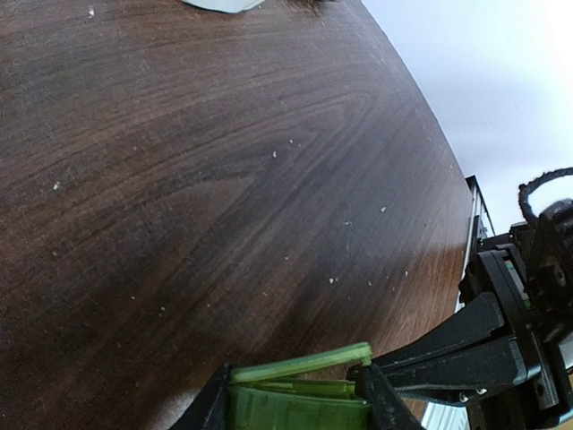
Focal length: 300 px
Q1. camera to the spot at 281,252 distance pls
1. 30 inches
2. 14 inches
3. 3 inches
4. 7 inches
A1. 4.

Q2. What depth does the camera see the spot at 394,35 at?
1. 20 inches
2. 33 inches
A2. 1.

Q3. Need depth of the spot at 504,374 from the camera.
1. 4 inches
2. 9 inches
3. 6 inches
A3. 1.

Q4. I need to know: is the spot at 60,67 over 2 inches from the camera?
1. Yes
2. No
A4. 1.

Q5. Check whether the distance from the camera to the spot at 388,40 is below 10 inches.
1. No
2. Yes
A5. 1.

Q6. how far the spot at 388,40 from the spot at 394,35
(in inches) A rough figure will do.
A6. 3 inches

